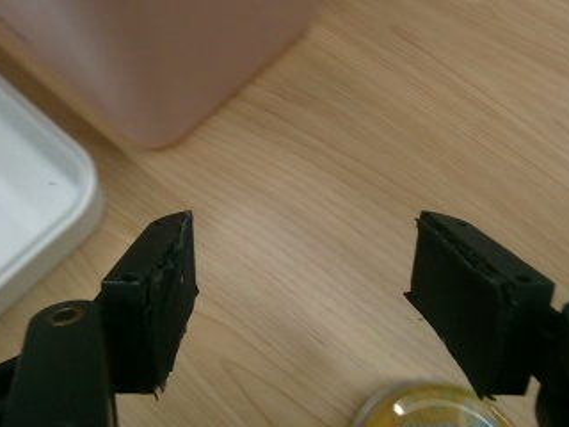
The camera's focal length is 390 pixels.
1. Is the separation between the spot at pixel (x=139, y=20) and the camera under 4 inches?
nope
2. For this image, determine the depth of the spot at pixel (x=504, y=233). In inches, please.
8.1
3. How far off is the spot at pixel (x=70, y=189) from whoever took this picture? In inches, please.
7.7
